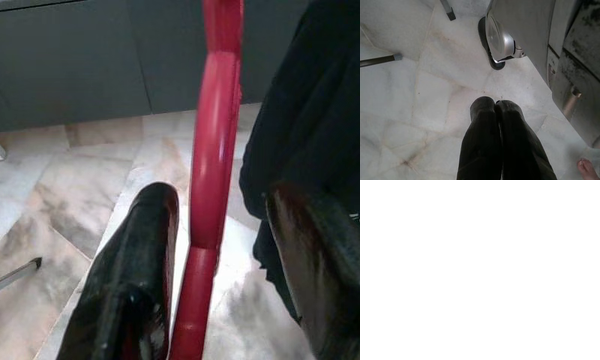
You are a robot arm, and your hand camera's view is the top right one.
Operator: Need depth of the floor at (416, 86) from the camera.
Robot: 61.6 cm.
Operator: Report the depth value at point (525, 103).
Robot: 65.4 cm.
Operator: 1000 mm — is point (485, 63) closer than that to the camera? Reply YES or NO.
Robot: YES.
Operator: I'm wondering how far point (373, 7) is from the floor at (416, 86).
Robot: 30.4 cm.
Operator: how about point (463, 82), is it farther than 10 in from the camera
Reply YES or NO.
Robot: YES.
